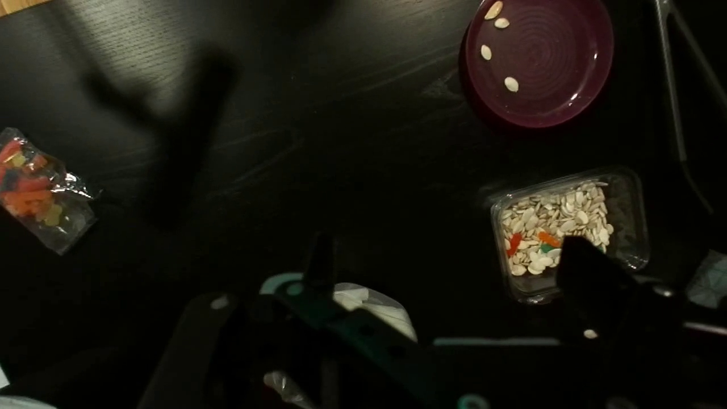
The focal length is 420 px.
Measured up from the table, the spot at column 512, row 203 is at 1 in.
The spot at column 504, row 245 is 1 in above the table.
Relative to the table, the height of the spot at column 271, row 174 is 0 in.
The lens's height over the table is 21 in.
